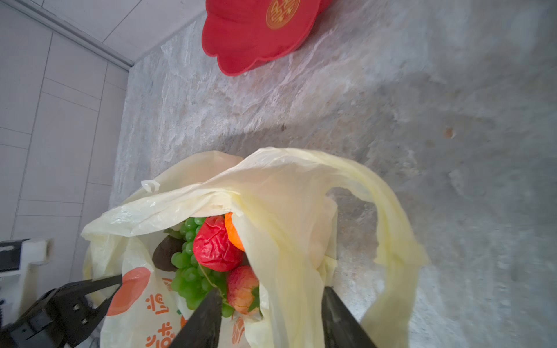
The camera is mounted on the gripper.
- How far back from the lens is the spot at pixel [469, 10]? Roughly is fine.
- 7 inches
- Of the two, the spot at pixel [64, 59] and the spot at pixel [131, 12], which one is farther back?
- The spot at pixel [64, 59]
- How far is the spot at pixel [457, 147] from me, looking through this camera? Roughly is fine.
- 7 inches
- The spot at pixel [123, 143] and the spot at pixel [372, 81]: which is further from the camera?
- The spot at pixel [123, 143]
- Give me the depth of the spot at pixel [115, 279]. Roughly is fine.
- 11 inches
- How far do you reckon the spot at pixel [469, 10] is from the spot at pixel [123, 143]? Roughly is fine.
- 30 inches
